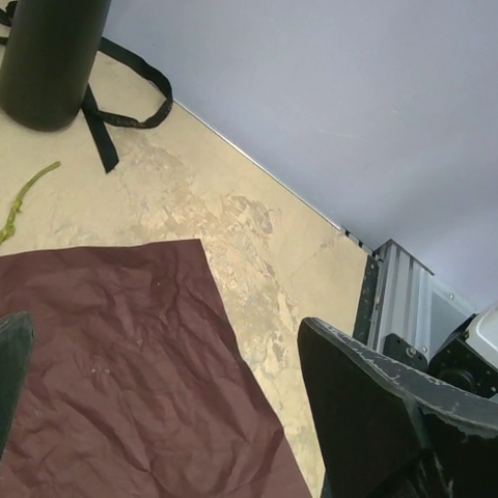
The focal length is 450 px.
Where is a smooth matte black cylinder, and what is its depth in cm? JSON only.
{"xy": [56, 30], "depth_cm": 43.5}
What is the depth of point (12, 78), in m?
0.480
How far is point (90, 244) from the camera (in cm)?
48.2
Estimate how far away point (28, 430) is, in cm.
35.6
